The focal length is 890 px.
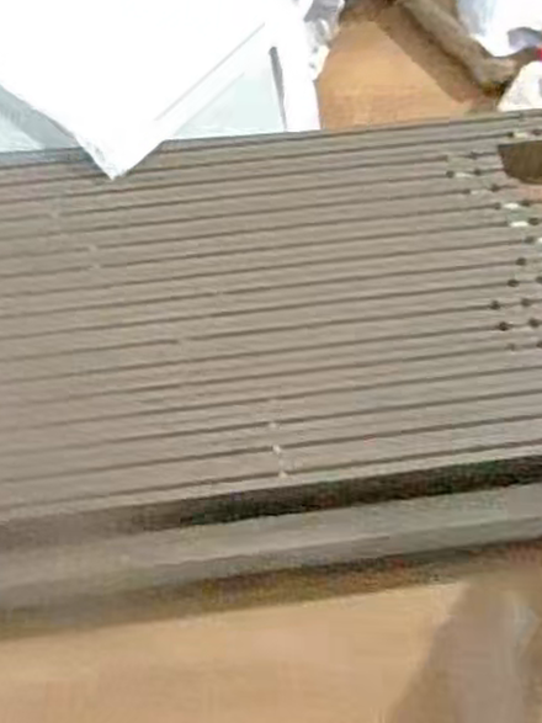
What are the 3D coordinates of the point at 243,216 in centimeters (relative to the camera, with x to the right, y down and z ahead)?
(-1.9, -10.0, 60.2)

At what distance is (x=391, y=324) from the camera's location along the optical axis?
579 mm

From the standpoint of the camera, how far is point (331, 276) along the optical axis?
23.37 inches

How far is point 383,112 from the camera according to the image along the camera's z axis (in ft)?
2.35

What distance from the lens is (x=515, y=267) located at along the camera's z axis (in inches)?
23.61

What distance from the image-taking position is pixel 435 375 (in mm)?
565

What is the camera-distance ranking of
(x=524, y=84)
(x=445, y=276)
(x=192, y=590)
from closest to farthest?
1. (x=192, y=590)
2. (x=445, y=276)
3. (x=524, y=84)

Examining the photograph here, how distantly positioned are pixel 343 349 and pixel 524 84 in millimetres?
291

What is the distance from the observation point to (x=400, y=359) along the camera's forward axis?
569mm

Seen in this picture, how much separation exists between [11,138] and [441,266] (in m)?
0.32

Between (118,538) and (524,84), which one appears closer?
(118,538)

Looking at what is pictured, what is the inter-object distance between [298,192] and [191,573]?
26.3cm

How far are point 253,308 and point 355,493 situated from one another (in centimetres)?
13.2

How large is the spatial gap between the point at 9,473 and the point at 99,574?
0.08 meters

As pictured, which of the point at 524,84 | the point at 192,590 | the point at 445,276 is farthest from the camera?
the point at 524,84

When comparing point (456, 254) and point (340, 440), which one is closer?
point (340, 440)

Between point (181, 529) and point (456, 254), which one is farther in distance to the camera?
point (456, 254)

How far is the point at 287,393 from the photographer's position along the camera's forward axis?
553 millimetres

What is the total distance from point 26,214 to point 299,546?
0.28 m

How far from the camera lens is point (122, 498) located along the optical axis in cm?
53.8

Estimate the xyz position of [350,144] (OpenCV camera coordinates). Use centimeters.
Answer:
(5.8, -15.9, 64.1)

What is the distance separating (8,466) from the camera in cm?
53.1

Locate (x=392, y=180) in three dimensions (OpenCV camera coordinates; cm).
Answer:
(8.6, -12.9, 62.8)
